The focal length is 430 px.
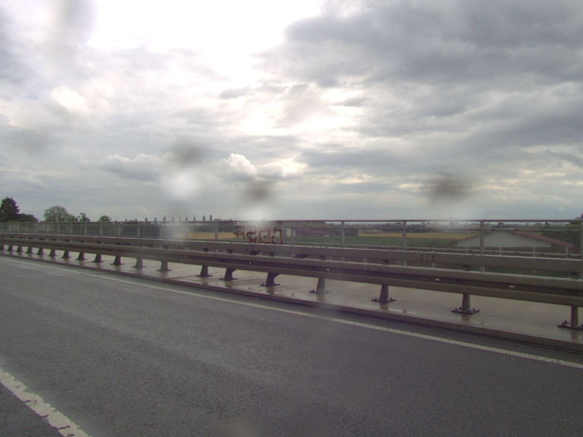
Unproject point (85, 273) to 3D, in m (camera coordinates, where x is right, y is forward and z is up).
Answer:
(-5.58, 11.68, -1.45)

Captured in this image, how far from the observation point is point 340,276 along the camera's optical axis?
23.9 ft

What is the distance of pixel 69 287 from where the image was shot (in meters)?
9.41

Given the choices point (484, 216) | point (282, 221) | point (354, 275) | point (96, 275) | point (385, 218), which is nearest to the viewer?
point (354, 275)

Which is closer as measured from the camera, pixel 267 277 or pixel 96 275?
pixel 267 277

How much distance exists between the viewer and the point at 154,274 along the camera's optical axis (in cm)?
1087

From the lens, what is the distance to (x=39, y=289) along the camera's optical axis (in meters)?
9.17

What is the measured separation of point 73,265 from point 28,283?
3.49 meters

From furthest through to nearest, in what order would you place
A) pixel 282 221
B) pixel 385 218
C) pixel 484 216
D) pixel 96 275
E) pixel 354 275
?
pixel 282 221 > pixel 96 275 > pixel 385 218 > pixel 484 216 > pixel 354 275

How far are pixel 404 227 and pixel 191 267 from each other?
19.7 feet

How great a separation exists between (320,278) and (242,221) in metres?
6.67

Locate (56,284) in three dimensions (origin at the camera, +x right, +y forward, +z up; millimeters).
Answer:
(-5347, 9825, -1462)

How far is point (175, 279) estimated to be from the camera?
980cm

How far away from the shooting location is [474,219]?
9.25 m

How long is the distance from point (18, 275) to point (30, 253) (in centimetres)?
805

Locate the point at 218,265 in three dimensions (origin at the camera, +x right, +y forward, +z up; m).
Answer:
(-1.58, 9.39, -1.00)

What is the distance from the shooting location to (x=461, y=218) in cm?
943

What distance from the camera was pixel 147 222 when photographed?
59.3 feet

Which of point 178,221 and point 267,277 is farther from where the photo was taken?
point 178,221

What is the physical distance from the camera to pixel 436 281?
20.2 feet

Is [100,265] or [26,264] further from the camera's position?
[26,264]

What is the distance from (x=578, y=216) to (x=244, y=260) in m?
6.40

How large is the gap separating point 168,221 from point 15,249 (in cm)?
990
